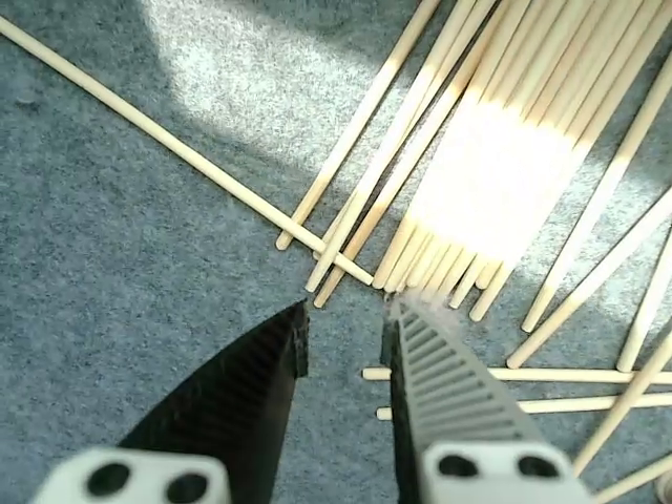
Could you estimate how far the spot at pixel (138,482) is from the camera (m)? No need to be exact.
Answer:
The camera is 0.07 meters from the spot at pixel (138,482).
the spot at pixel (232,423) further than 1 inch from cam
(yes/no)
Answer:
Yes.
